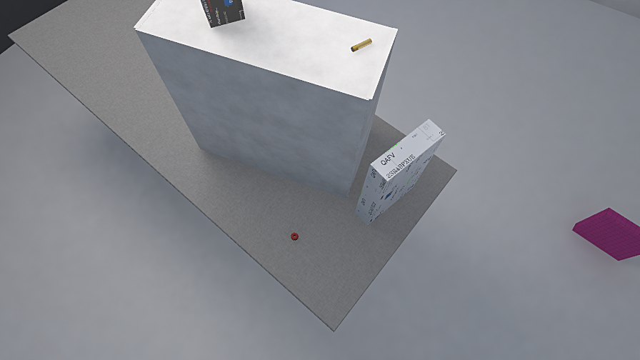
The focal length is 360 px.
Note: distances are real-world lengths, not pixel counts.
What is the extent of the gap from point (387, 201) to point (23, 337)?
1.756 m

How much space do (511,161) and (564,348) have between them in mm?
965

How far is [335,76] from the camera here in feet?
2.196

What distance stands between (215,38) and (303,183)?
1.633 ft

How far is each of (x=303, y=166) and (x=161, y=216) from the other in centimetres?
119.7

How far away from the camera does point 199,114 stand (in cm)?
92.7

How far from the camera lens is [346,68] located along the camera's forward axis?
0.678m

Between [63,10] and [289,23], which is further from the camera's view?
[63,10]

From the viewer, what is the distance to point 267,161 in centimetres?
103.1

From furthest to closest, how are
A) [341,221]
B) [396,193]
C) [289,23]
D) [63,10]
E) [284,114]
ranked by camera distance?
1. [63,10]
2. [341,221]
3. [396,193]
4. [284,114]
5. [289,23]

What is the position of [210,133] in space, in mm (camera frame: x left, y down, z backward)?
(306, -131, -1002)

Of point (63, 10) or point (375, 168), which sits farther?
point (63, 10)

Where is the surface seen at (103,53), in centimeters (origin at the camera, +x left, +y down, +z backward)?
(77.6, -45.5, -128.8)

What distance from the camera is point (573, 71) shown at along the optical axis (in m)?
2.352

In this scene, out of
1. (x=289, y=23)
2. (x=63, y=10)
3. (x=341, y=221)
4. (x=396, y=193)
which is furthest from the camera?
(x=63, y=10)

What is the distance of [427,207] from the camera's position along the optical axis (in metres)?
1.064

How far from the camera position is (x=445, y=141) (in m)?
2.098

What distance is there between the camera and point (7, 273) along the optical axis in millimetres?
1717

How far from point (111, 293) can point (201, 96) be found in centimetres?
132.0

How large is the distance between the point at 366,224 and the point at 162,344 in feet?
3.878

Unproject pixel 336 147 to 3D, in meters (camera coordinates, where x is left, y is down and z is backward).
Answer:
(-0.037, -0.075, -0.831)

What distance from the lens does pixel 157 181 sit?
6.374 feet

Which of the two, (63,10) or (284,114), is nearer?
(284,114)
